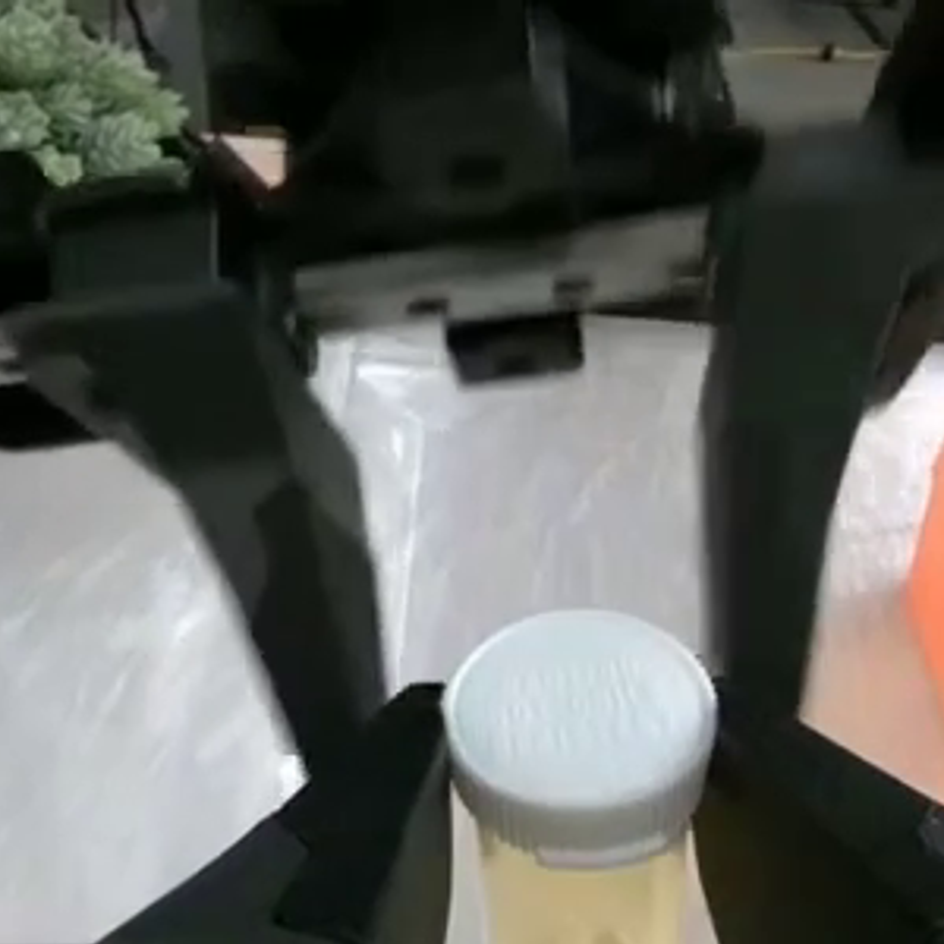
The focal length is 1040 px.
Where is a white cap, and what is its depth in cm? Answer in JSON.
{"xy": [577, 703], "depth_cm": 9.0}
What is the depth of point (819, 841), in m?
0.075
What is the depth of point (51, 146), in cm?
33.2
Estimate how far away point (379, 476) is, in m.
0.380
